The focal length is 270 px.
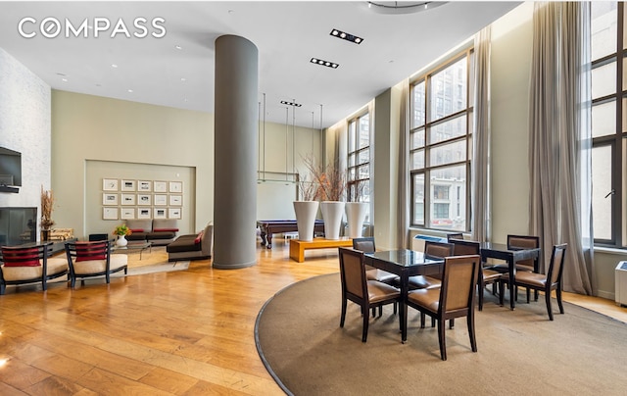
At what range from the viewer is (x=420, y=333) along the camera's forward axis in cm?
271

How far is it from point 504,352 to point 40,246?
5.86m

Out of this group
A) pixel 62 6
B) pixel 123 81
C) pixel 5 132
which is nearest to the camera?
pixel 62 6

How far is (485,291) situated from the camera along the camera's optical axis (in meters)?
4.04

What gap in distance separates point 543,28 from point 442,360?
521 cm

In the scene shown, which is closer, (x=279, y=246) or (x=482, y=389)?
(x=482, y=389)

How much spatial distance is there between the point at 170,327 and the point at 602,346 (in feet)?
13.4

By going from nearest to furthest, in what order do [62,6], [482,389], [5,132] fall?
1. [482,389]
2. [62,6]
3. [5,132]

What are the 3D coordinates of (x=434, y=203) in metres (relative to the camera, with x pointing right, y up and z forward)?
(3.06, -0.14, 6.87)

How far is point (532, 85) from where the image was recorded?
14.6 feet

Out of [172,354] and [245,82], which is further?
[245,82]

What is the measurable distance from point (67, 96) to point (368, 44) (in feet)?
28.6

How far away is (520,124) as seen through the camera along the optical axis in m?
4.78

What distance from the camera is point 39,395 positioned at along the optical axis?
1800mm

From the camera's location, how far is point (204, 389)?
1.87m

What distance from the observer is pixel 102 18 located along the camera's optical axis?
488 cm

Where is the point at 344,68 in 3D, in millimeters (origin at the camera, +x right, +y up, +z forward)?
(748, 3147, 6590)

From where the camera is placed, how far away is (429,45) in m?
5.54

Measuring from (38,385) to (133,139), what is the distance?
8.53m

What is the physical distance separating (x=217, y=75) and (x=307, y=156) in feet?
21.1

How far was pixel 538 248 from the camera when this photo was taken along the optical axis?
3.64 meters

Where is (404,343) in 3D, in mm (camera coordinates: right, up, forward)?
(834, -1339, 2502)

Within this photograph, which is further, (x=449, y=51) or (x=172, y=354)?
(x=449, y=51)
